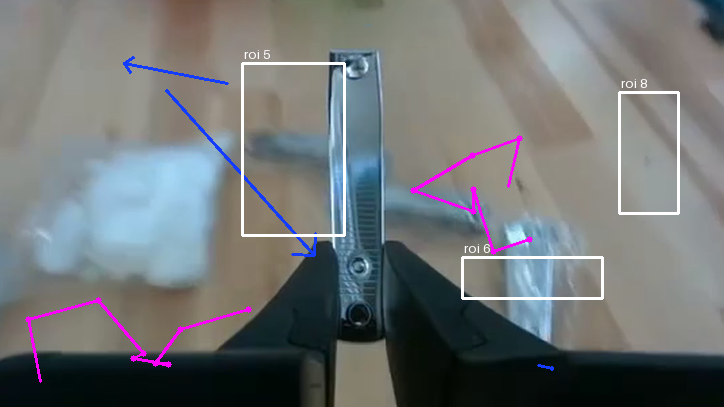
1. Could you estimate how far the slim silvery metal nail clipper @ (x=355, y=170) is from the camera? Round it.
4 inches
